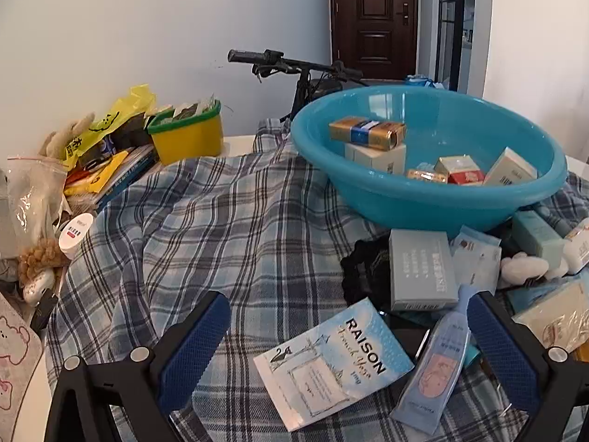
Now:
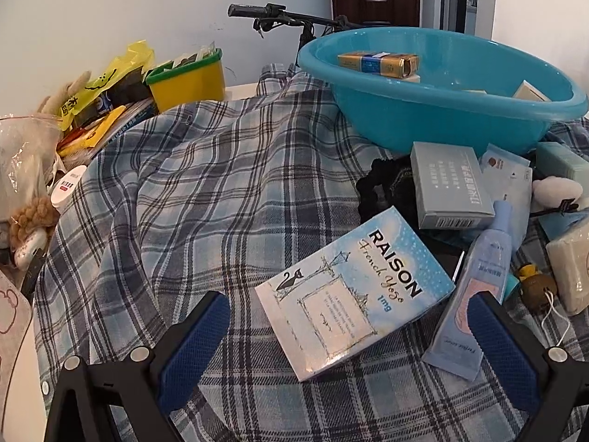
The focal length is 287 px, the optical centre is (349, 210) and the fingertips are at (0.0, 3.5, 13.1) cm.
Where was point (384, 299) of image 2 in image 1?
[355, 374]
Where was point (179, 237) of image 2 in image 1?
[184, 301]
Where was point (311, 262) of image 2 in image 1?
[298, 341]
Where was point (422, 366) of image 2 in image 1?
[389, 422]
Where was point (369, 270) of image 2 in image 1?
[344, 351]
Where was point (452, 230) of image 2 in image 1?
[420, 311]
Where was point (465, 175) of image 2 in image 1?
[434, 263]
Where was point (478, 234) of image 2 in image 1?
[443, 315]
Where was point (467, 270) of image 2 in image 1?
[430, 346]
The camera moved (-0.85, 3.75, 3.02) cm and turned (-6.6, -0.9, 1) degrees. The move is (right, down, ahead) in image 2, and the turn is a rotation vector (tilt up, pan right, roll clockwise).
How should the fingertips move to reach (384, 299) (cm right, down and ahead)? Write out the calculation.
In image 1: (355, 374)
Lens distortion: too large to triangulate
Depth by eye ≈ 12.9 cm
Right of the camera ≈ 1.6 cm
Down from the camera ≈ 4.2 cm
From the fingertips = (right, down, depth) − fingertips = (1.6, 4.2, 12.9) − (0.0, 3.5, 13.1) = (1.6, 0.7, -0.2) cm
Is that point where the fingertips would close? yes
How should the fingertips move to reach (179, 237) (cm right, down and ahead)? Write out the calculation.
In image 1: (184, 301)
Lens distortion: too large to triangulate
Depth by eye ≈ 19.8 cm
Right of the camera ≈ -13.4 cm
Down from the camera ≈ 2.1 cm
From the fingertips = (right, down, depth) − fingertips = (-13.4, 2.1, 19.8) − (0.0, 3.5, 13.1) = (-13.4, -1.4, 6.7) cm
Is that point where the fingertips would close? no
